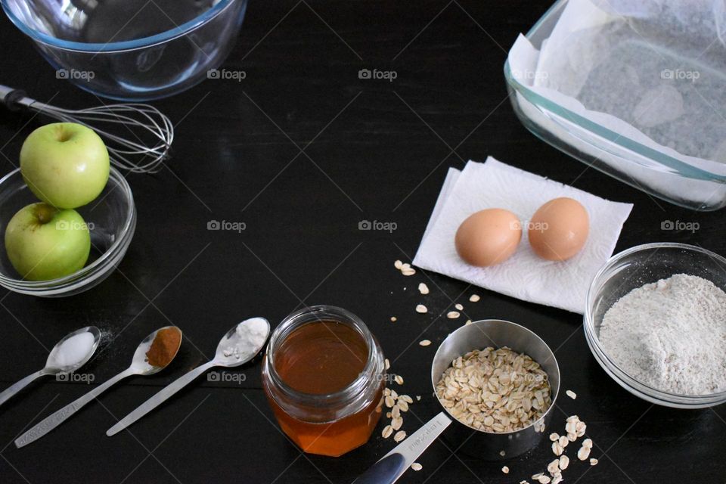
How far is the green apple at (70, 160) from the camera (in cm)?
94.9
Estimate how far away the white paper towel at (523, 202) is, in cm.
99.4
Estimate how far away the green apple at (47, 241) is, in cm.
94.7
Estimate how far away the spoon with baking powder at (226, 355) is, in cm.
91.2
